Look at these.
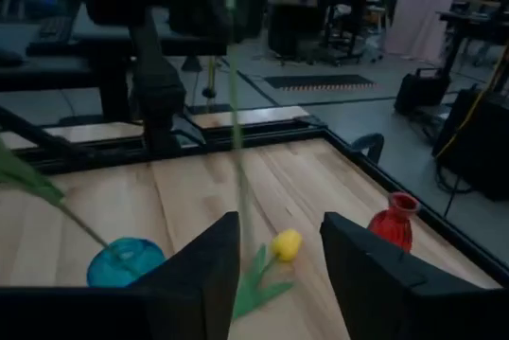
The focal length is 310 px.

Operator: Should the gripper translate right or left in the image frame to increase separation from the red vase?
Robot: left
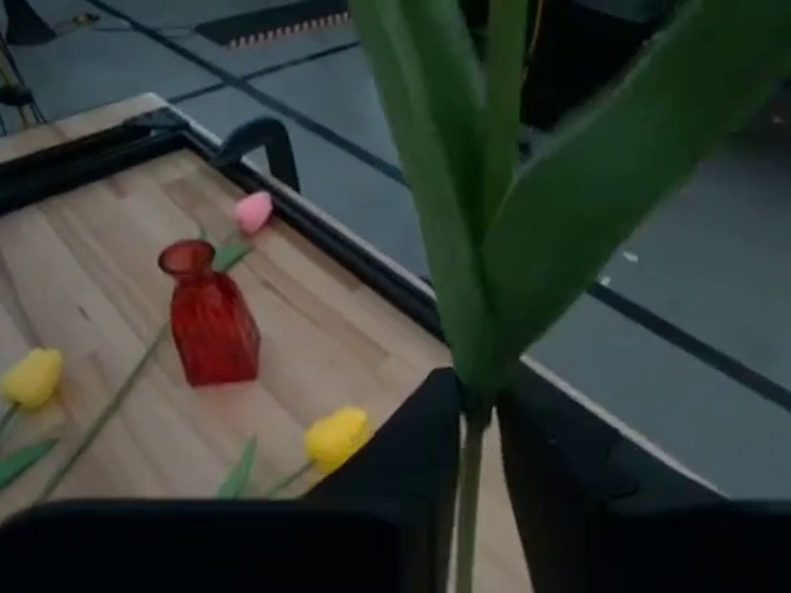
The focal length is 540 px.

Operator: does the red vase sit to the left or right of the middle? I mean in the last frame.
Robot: left
